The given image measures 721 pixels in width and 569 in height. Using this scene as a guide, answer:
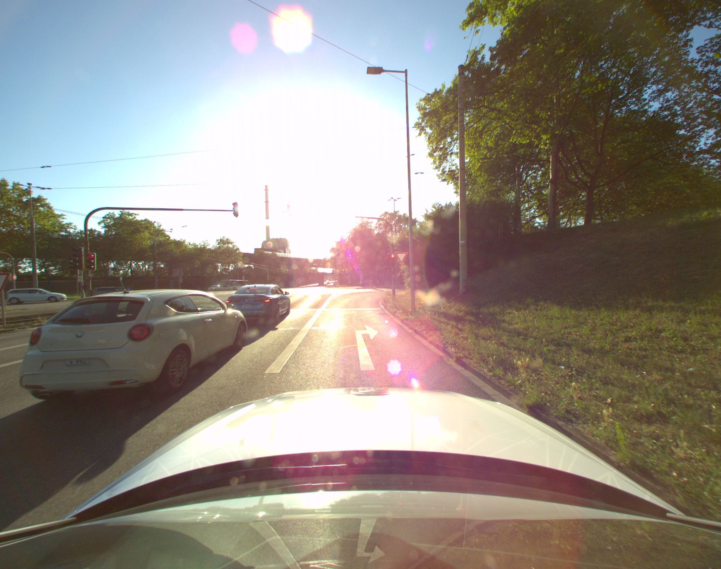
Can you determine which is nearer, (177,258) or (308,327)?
(308,327)

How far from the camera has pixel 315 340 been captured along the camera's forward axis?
7.20 metres

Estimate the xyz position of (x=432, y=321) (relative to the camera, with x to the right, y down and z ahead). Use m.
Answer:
(2.17, 1.09, 8.34)

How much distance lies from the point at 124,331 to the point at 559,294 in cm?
1020

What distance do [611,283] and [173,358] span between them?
10.7 m

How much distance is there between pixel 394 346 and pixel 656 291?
6.12 meters

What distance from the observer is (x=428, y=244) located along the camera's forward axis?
18.5m

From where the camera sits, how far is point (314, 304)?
18023 mm

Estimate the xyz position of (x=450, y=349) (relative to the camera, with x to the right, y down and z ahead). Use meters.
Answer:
(1.83, 1.30, 5.62)

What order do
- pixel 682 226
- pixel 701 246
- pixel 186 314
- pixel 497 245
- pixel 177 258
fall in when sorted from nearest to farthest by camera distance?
pixel 186 314 → pixel 701 246 → pixel 682 226 → pixel 497 245 → pixel 177 258

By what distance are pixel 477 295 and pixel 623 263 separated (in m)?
4.74

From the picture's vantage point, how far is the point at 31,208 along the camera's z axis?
34952mm

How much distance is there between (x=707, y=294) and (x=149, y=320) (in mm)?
9844

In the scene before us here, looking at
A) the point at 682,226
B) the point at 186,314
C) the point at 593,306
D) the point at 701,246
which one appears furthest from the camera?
the point at 682,226

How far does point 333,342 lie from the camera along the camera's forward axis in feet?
23.2

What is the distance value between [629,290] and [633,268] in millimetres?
2451

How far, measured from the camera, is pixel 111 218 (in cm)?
6217

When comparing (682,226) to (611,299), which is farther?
(682,226)

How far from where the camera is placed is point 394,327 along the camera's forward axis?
904 centimetres

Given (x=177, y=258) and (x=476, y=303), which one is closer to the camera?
(x=476, y=303)

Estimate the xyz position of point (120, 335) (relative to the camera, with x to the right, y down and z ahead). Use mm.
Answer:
(-2995, 626, 3490)

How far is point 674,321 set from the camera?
4719mm

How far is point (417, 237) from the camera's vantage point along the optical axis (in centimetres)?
1905
